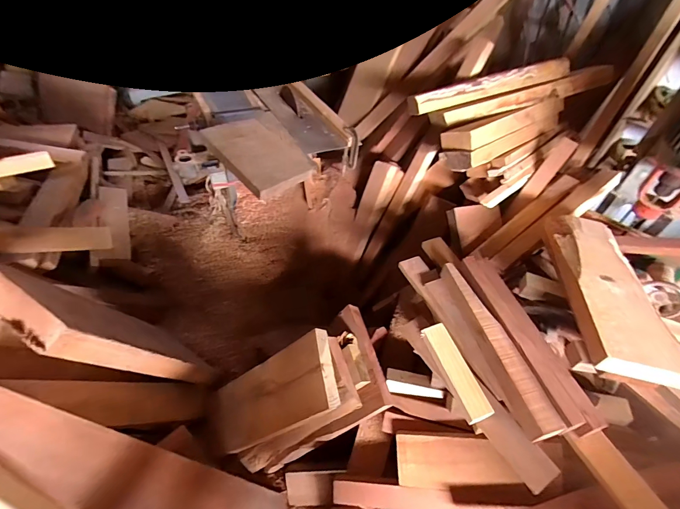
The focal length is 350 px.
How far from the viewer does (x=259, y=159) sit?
116.3 centimetres

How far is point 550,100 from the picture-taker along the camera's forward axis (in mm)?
1141

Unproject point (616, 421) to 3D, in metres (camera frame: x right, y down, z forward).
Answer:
(0.645, 0.390, 0.824)

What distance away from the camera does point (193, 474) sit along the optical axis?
899 mm

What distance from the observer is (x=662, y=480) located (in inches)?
40.45

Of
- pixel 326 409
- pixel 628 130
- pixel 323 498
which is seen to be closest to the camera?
pixel 326 409

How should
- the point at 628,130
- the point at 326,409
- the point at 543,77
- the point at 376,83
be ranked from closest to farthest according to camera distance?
the point at 326,409
the point at 543,77
the point at 628,130
the point at 376,83

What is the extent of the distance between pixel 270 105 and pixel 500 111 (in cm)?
94.6

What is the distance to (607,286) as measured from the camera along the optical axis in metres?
0.787

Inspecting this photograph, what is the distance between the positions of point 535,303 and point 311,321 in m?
0.848

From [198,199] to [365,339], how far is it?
1.326 meters

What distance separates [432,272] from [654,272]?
1.857 feet

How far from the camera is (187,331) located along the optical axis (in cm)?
139.4

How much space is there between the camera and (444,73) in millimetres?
1386

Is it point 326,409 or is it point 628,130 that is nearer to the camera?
point 326,409

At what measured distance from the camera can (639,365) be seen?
2.095 ft

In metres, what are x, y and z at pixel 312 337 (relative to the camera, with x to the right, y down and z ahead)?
(-0.071, 0.217, 0.919)

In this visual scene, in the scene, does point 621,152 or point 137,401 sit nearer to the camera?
point 137,401

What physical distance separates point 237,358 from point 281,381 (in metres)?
0.454

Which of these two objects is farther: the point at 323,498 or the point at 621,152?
the point at 621,152

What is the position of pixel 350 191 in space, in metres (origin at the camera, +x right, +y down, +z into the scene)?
(0.046, -0.270, 1.501)

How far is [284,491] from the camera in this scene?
108.8cm

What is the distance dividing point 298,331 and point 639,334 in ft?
3.512
